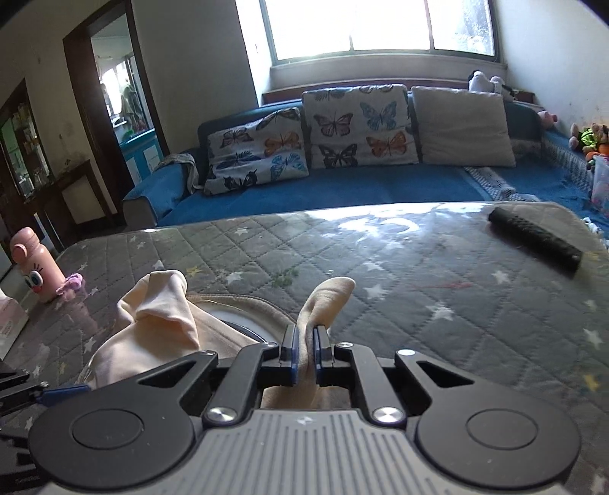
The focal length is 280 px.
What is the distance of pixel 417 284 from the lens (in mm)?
308

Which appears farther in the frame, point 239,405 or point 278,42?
point 278,42

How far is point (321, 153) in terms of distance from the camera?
59.41 inches

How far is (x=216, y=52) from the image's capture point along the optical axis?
142.7 centimetres

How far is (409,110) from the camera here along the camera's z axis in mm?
1360

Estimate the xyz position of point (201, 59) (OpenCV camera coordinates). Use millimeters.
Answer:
(-694, -1381, 1453)

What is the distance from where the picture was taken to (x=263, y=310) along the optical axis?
1.051 ft

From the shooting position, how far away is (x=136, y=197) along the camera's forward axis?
1.234 m

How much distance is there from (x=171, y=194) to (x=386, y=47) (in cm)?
208.3

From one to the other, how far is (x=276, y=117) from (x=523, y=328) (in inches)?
63.28

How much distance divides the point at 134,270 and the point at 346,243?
0.363 meters

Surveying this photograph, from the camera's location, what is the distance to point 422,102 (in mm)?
1305

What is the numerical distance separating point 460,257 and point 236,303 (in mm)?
290

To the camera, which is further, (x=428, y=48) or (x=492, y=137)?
(x=428, y=48)

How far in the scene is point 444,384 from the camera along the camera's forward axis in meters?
0.071

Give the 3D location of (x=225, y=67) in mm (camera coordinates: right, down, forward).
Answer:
(-517, -1301, 1496)

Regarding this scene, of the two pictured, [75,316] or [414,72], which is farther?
[414,72]
